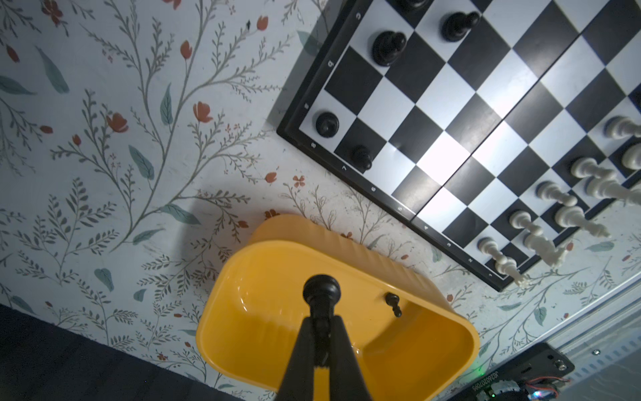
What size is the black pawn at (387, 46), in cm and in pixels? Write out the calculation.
Real span ≈ 2.4 cm
Opposite edges: (376, 62), (398, 32)
Span in pixels = √((398 − 376)² + (62 − 32)²) = 37 px
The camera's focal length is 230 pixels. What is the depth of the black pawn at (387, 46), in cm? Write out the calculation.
Depth = focal length × real span ÷ span in pixels = 230 × 2.4 ÷ 37 = 14.9 cm
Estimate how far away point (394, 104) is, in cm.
17.2
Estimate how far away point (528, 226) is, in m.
0.196
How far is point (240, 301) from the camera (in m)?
0.261
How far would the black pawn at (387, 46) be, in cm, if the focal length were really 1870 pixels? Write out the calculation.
Depth = focal length × real span ÷ span in pixels = 1870 × 2.4 ÷ 37 = 121.3 cm
